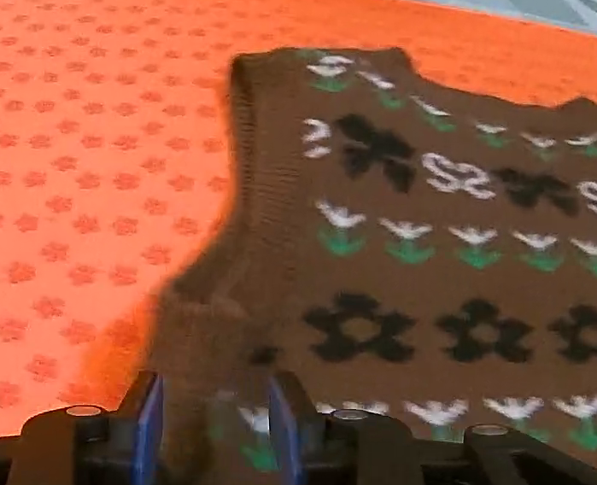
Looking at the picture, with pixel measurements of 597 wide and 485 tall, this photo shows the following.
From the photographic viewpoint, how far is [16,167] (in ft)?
0.969

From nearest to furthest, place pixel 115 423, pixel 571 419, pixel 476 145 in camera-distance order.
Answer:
pixel 115 423, pixel 571 419, pixel 476 145

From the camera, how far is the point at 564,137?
40.0cm

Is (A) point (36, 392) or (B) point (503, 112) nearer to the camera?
(A) point (36, 392)

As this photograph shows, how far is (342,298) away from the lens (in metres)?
0.268

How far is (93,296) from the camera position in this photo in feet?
0.844

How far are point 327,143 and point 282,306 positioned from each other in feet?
0.330

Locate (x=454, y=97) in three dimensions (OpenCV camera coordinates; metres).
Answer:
(0.101, -0.091, 0.396)

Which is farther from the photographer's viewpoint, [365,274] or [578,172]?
[578,172]

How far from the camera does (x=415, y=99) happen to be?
37.7cm

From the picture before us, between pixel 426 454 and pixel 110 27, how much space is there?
375mm

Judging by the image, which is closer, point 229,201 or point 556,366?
point 556,366

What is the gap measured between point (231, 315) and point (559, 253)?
0.588 ft

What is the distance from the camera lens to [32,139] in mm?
312

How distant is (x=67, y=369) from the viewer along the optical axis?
233mm

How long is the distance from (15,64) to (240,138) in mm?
150

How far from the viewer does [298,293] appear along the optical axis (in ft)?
0.868

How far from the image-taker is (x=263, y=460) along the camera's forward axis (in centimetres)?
20.8

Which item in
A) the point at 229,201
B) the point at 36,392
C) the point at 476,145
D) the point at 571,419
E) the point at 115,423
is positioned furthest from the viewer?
the point at 476,145

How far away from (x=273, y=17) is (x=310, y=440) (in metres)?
0.390

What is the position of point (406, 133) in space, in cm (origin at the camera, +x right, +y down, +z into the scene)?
(6.1, -6.0, 34.9)

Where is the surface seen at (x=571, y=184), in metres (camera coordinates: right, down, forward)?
(0.165, -0.034, 0.360)

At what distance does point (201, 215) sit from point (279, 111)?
0.249 feet
